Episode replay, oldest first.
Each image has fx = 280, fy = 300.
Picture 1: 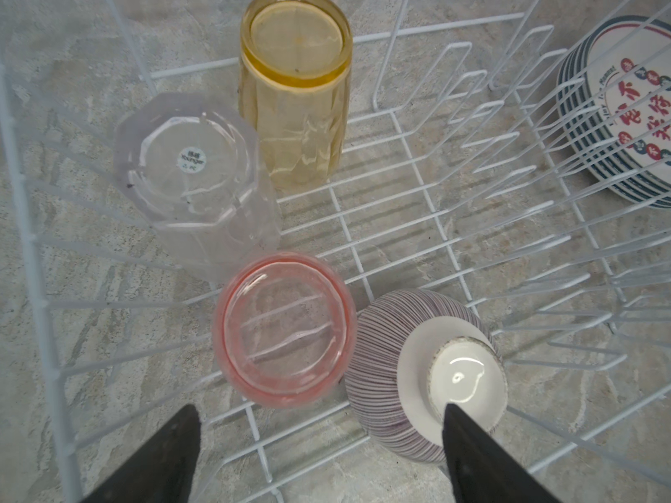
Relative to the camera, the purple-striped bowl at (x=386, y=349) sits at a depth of 17.6 centimetres.
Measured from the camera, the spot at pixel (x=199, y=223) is 12.6 centimetres away.
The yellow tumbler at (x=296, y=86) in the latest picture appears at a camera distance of 15.0 centimetres.
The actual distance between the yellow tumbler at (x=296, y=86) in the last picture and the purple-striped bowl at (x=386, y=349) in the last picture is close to 15.0 centimetres.
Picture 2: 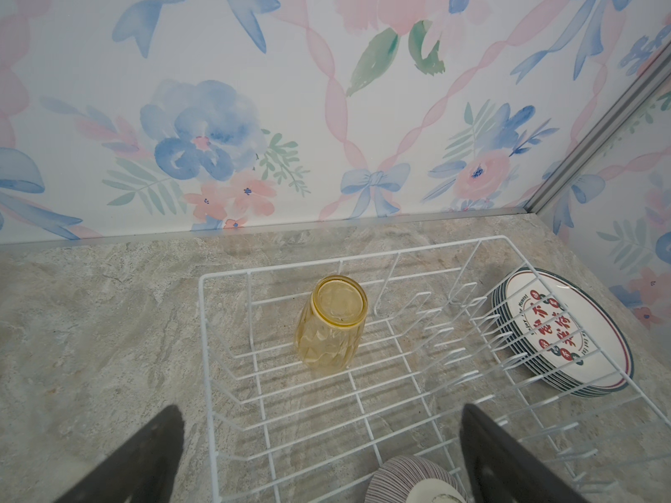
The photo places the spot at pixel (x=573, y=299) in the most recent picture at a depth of 51.6 centimetres.
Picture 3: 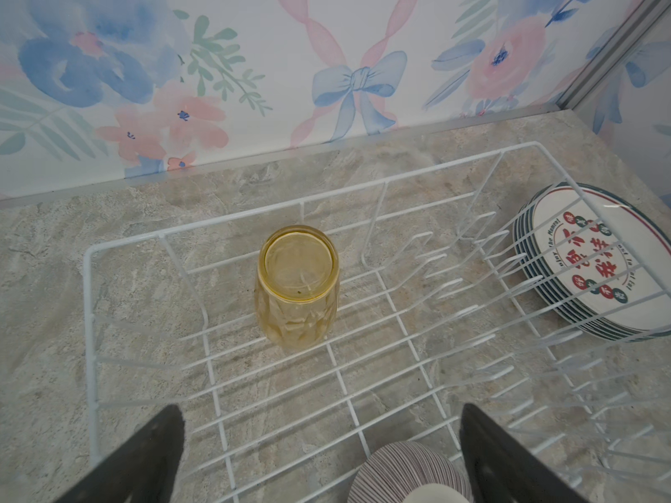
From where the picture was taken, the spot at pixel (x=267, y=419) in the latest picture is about 25.8 centimetres away.
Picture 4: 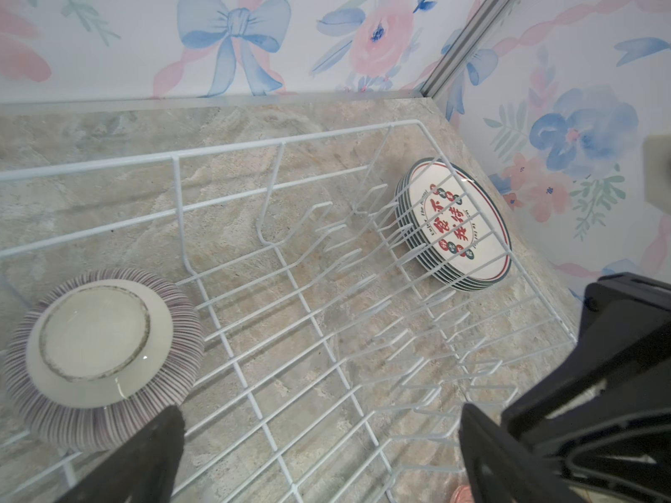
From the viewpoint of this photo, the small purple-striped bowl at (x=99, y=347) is 14.2 centimetres away.
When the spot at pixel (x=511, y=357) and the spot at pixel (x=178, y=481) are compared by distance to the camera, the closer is the spot at pixel (x=178, y=481).
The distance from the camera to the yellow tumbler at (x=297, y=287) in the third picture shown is 20.4 centimetres.
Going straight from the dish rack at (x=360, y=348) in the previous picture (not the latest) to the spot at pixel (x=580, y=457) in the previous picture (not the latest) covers 24.1 centimetres.
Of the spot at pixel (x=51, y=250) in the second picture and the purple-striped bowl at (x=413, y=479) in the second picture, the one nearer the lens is the purple-striped bowl at (x=413, y=479) in the second picture.
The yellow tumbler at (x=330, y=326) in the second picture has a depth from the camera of 28.6 centimetres.
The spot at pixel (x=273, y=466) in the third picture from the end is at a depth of 29.0 centimetres.
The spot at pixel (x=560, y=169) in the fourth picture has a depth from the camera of 58.7 centimetres.
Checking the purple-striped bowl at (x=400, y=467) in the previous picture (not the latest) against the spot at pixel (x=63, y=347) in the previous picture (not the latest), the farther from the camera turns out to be the spot at pixel (x=63, y=347) in the previous picture (not the latest).
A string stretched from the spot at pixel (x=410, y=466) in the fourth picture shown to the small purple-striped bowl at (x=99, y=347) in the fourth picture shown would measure 28.6 centimetres.
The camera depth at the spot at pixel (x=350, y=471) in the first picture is 21.0 centimetres.
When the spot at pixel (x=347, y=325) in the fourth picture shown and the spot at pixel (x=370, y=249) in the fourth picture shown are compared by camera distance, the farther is the spot at pixel (x=370, y=249) in the fourth picture shown.
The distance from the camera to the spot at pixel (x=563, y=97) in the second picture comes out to 56.4 centimetres.
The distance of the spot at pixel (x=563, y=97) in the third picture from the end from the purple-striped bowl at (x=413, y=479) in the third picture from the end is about 66.3 centimetres.
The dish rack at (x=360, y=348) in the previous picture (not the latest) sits 30.3 centimetres from the camera.
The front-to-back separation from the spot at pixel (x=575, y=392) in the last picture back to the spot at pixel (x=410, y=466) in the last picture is 16.3 centimetres.
